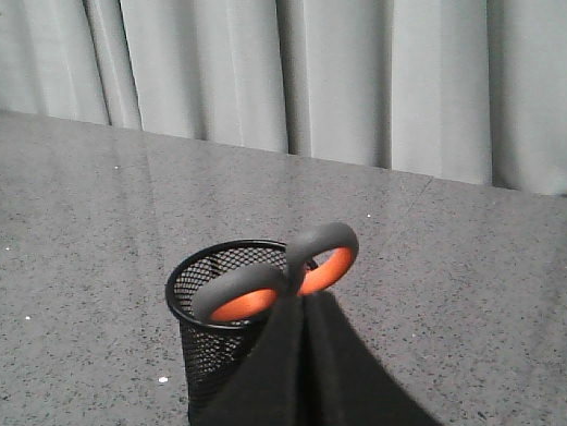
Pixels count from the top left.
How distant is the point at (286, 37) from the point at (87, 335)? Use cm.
Roughly 48.0 cm.
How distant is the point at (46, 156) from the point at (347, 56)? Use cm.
Roughly 45.6 cm.
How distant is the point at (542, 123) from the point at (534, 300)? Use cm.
Roughly 27.3 cm.
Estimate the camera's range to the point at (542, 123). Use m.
Roughly 0.619 m.
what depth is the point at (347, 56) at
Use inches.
Roughly 26.7 in.
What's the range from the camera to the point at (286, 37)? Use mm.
Roughly 729 mm.
